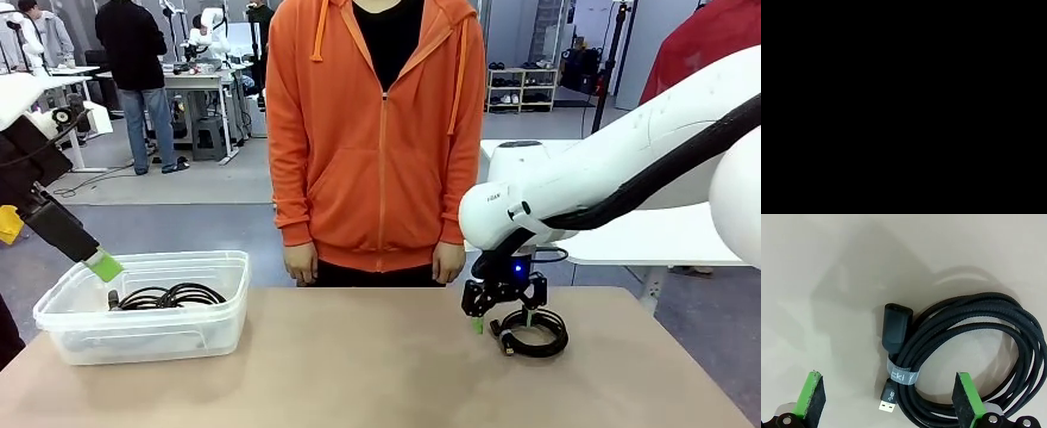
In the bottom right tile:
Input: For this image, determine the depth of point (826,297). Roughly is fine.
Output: Approximately 6 in.
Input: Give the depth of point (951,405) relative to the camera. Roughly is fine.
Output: Roughly 8 in.
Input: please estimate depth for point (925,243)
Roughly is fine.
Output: I'd say 6 in.
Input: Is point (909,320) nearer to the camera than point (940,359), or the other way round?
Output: Point (909,320) is the nearer one.
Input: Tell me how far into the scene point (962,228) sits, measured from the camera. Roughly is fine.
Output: Roughly 5 in from the viewpoint.
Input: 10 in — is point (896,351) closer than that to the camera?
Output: yep
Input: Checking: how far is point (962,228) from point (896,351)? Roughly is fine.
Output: Roughly 4 in in a straight line.
